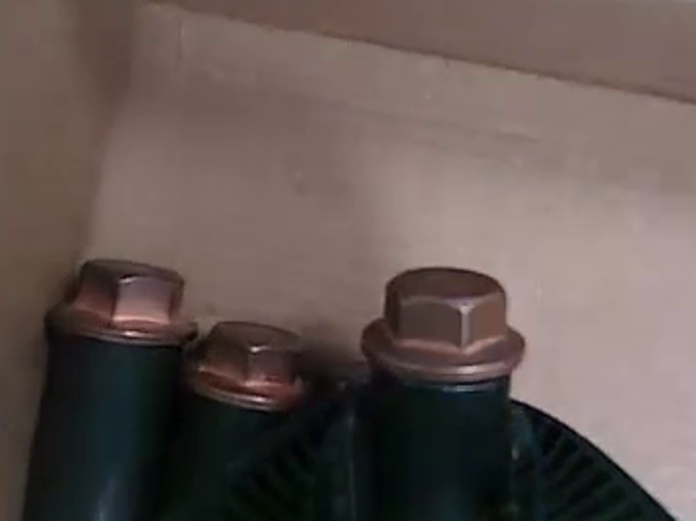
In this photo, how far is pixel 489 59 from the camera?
0.15m

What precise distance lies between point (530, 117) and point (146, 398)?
7.8 cm

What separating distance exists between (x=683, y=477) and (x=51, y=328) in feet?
0.36

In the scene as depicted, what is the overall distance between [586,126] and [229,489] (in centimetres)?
8.8

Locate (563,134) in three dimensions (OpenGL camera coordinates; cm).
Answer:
(3.8, 2.2, -15.1)

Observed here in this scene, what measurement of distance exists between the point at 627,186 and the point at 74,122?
0.09m

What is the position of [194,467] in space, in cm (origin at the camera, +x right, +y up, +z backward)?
(-2.3, -3.1, -13.4)

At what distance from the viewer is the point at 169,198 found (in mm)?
151

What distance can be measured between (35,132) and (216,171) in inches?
1.27

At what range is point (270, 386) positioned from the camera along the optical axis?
132 mm

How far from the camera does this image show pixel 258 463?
11.1cm

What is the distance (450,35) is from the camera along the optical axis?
13.8 centimetres

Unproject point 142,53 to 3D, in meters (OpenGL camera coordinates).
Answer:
(-0.033, 0.034, -0.150)

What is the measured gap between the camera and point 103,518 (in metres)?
0.13

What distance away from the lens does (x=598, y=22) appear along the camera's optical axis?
11.8 centimetres

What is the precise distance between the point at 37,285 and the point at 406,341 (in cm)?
5.6

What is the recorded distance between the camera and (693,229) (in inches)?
5.98

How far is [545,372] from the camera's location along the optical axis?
0.502ft
